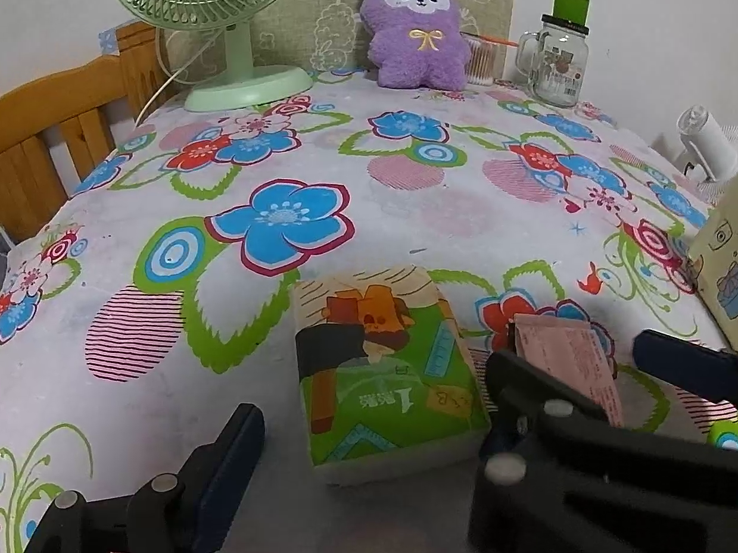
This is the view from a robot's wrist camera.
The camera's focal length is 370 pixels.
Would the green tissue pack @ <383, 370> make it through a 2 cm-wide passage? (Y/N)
N.
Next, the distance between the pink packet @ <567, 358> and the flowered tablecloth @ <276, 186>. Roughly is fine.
About 20 cm.
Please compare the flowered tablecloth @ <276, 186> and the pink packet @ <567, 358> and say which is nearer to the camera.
The pink packet.
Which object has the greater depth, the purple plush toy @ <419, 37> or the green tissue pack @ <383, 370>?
The purple plush toy.
